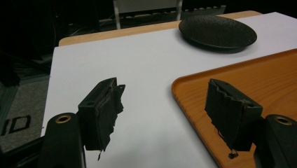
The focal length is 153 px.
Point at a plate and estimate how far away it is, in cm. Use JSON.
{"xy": [216, 32], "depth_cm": 44.2}
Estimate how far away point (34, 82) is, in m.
1.202
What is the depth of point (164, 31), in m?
0.467
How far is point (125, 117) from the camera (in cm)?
24.1
